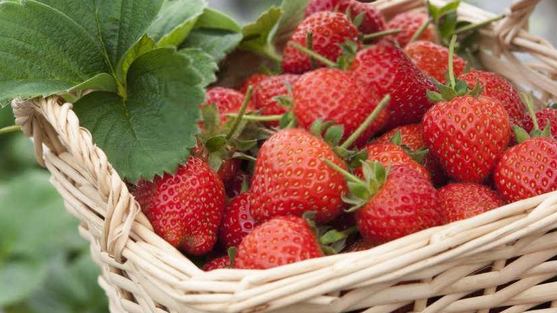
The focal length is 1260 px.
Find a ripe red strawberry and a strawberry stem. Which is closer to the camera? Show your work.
Ripe red strawberry: at (394, 202), depth ≈ 45.8 cm
Strawberry stem: at (256, 117), depth ≈ 51.9 cm
Depths: 45.8 < 51.9
Closer to the camera: ripe red strawberry
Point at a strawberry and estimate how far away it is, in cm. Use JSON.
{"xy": [465, 129], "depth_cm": 49.0}
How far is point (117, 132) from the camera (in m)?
0.490
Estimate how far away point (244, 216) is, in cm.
49.5
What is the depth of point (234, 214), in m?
0.499
